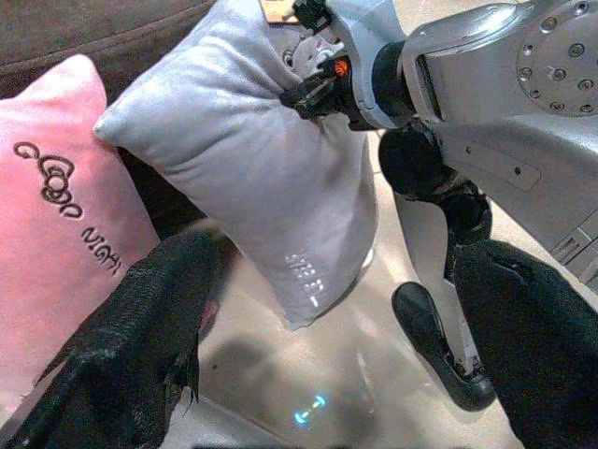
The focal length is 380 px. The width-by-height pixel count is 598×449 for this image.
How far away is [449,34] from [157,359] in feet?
0.68

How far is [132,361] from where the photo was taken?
2.40 inches

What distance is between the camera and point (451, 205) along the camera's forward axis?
15.11 inches

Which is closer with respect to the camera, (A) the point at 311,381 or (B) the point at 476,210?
(B) the point at 476,210

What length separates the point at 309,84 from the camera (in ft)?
0.98

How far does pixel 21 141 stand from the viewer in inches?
10.17

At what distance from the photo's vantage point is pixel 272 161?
35.3cm

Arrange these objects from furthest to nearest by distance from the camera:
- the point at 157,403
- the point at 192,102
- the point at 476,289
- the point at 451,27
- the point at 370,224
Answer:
the point at 370,224 > the point at 192,102 > the point at 451,27 > the point at 476,289 > the point at 157,403

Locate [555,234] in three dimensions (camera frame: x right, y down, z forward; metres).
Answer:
(0.169, 0.007, 0.256)

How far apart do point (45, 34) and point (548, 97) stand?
1.118 ft

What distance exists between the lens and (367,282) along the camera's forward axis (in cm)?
65.4

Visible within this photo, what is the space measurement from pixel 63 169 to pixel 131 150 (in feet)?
0.17

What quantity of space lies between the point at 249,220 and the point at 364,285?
12.68 inches

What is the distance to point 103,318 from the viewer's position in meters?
0.06

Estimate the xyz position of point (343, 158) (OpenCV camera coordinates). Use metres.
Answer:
(0.042, -0.068, 0.399)

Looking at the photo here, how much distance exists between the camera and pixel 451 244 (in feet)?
1.32

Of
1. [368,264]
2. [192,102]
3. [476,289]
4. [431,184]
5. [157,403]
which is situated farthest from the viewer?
[368,264]

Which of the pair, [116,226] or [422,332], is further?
[422,332]

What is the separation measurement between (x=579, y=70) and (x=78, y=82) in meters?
0.30

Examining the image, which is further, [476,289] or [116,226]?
[116,226]

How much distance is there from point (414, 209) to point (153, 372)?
1.335ft

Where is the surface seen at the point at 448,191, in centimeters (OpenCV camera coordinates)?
(14.4, -3.2, 37.8)

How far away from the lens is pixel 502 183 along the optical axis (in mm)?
288
